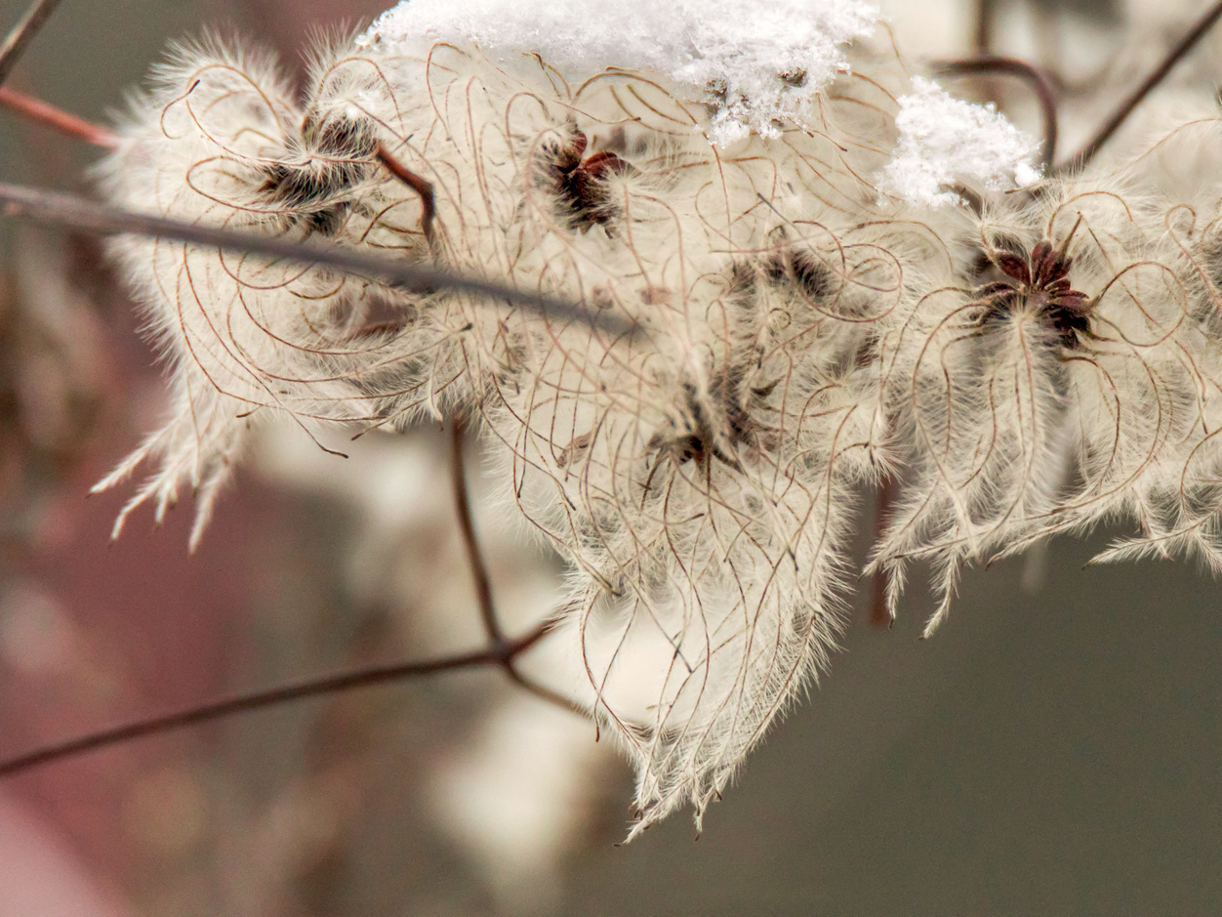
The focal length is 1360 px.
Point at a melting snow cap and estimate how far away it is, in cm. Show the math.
Position in the image: (647, 20)
Edges: (382, 15), (866, 33)
Apparent span = √((866 − 382)² + (33 − 15)²) = 484 px
True span ≈ 4.5 cm
Depth = focal length × true span / apparent span = 1360 × 4.5 / 484 = 12.6 cm
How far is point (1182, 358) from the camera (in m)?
0.132
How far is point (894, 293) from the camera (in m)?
0.129
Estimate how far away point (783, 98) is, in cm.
12.7
